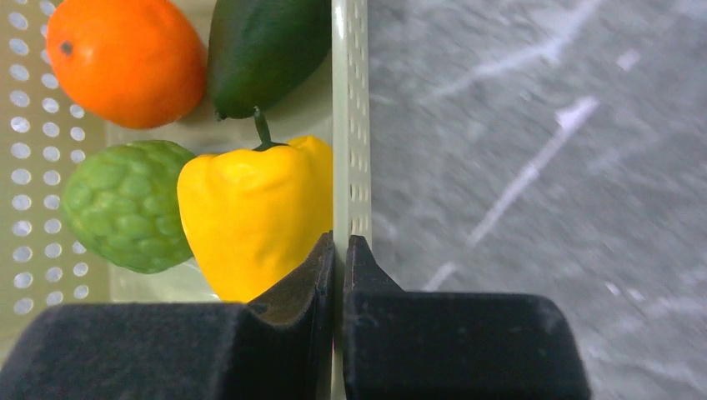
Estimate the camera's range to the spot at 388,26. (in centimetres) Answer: 21 centimetres
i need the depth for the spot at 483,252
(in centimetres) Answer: 20 centimetres
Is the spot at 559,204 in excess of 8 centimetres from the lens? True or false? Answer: true
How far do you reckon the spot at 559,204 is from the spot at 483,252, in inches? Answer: 2 inches
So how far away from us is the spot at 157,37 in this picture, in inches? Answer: 7 inches
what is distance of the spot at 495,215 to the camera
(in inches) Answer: 8 inches
